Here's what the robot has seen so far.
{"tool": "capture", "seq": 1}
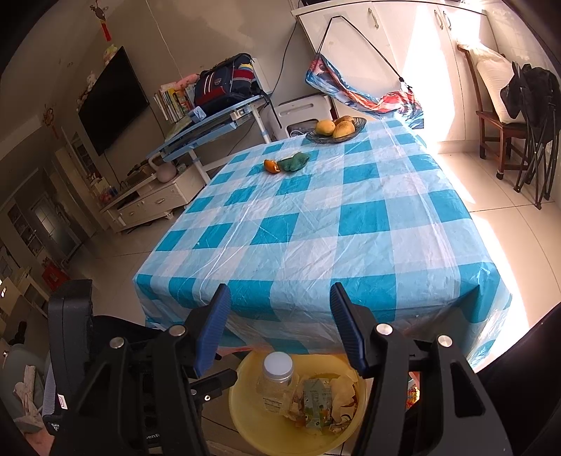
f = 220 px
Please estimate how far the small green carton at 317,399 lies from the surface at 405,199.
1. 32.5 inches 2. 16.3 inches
2
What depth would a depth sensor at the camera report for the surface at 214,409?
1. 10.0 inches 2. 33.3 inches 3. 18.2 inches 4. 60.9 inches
3
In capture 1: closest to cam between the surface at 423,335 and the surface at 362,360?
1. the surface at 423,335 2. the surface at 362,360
2
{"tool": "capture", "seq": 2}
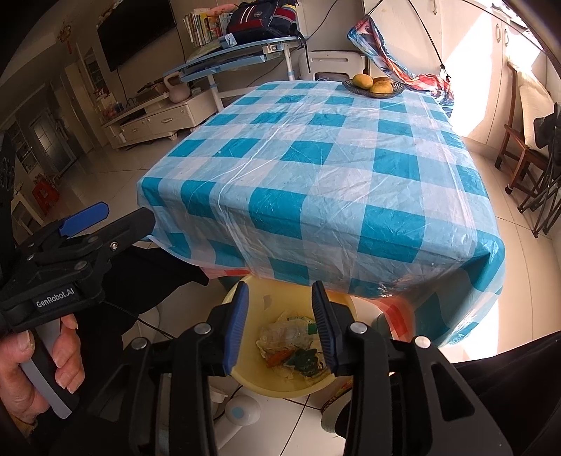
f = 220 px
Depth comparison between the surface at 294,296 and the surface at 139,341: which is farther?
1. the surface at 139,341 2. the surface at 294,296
2
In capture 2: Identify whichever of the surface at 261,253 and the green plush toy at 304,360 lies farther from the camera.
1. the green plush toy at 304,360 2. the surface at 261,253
1
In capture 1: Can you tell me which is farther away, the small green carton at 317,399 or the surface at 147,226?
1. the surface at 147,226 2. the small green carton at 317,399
1
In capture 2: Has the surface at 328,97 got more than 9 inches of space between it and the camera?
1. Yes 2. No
1
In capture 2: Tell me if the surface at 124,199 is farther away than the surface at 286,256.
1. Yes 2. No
1
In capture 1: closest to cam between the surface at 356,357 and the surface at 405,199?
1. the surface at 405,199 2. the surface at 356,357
2
